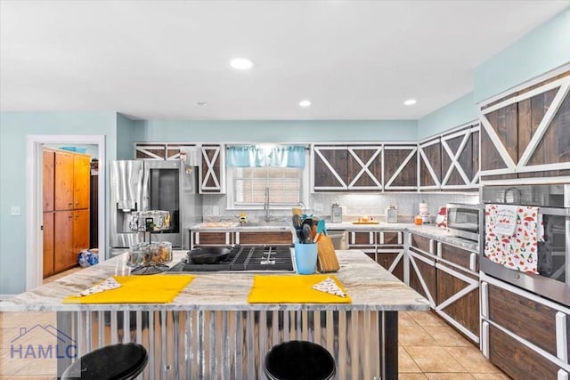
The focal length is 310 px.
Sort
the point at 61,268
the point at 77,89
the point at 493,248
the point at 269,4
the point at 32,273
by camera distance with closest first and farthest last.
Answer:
the point at 269,4 < the point at 493,248 < the point at 77,89 < the point at 32,273 < the point at 61,268

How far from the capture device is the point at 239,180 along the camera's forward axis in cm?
490

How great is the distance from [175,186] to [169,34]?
226 centimetres

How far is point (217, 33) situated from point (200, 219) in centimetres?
317

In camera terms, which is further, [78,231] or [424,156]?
[78,231]

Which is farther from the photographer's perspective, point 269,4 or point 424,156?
point 424,156

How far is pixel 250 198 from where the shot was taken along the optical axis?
4.89 meters

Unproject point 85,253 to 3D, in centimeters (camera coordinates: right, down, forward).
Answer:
(-365, 116, 562)

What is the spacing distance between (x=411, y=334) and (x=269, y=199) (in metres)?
2.68

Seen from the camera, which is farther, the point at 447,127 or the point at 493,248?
the point at 447,127

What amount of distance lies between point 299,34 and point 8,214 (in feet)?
14.8

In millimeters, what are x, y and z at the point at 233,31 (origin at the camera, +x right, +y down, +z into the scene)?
(-355, -1099, 2121)

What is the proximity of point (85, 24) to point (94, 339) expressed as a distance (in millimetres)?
1958

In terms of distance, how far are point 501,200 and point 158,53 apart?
9.50 feet

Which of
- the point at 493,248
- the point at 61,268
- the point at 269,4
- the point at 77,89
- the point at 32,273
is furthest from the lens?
the point at 61,268

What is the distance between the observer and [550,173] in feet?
6.30

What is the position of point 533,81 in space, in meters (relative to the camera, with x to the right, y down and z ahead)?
(1.68, -0.74, 2.07)

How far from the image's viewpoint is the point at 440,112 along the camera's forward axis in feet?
13.2

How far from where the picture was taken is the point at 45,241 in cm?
488

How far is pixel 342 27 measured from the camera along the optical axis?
2.07 metres

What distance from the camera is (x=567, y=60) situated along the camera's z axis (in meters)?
1.82

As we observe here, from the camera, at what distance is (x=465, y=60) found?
2.58m

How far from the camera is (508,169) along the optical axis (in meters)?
2.28
